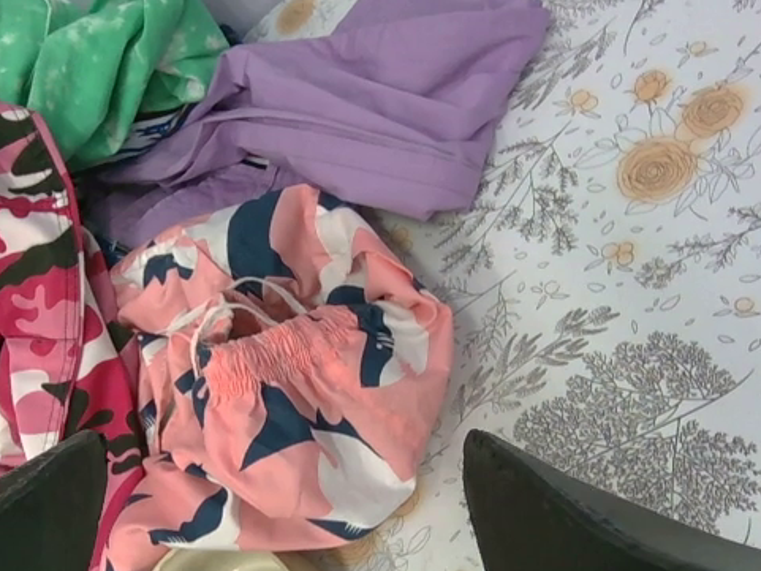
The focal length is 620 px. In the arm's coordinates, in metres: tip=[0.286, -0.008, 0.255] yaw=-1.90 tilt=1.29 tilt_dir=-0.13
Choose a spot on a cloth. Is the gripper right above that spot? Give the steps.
Cloth: at (122, 59)
Spot straight below the gripper: (550, 534)
Gap right in the picture ≈ -0.215 m
Gap up in the picture ≈ 0.344 m
Picture right, in the arm's axes = (cos(yaw), sin(yaw)) = (cos(-1.90), sin(-1.90)) = (-0.323, -0.946)
Picture up, in the arm's axes = (-sin(yaw), cos(yaw)) = (0.946, -0.323)
Move = gap right × picture right + gap up × picture up = -0.215 × (-0.323, -0.946) + 0.344 × (0.946, -0.323) = (0.395, 0.092) m
Target = tip + move = (0.286, -0.008) + (0.395, 0.092) = (0.681, 0.084) m
Length of the move = √(0.395² + 0.092²) = 0.406 m
Lined up (within 0.02 m)? 0.406 ≥ 0.02, so no
